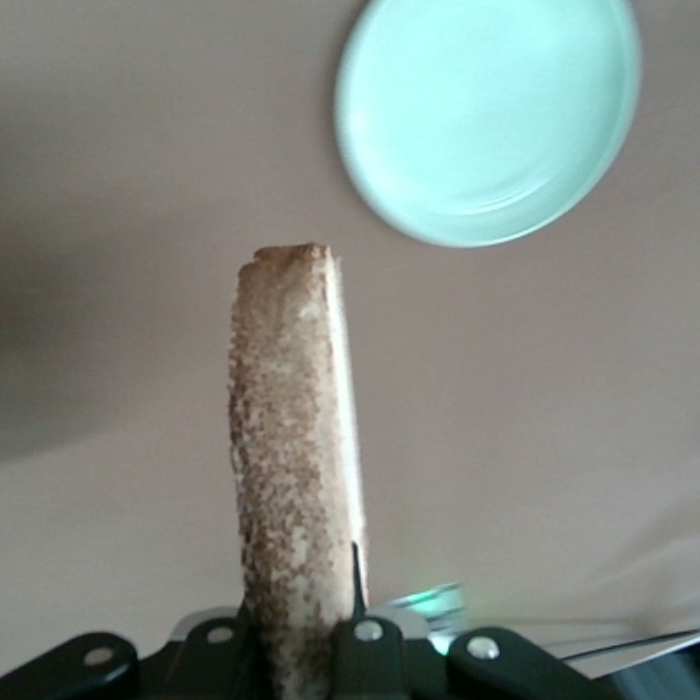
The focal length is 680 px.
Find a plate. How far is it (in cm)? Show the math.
Position in the image: (488, 85)
Edge pixels: (336, 87), (637, 87)
Apparent span = 637 − 336 = 301 px
Real span ≈ 20.5 cm
Distance from the camera = focal length × real span / apparent span = 680 × 20.5 / 301 = 46.3 cm
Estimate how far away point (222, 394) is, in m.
0.53
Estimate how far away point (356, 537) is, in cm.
13.6
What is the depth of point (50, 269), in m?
0.46
